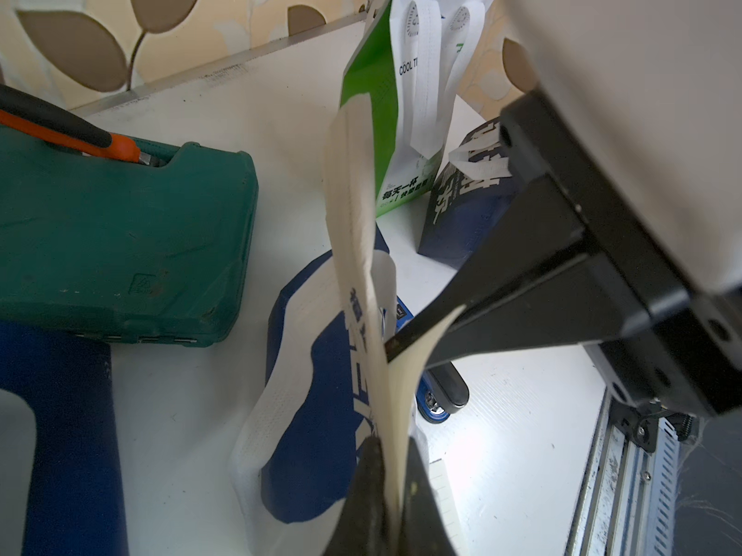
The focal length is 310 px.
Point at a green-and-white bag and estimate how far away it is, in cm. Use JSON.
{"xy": [415, 51], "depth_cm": 26.8}
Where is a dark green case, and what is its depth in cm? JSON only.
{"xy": [97, 248], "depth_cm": 25.0}
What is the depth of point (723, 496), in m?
0.436
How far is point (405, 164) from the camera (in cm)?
35.2
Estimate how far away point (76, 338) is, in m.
0.227
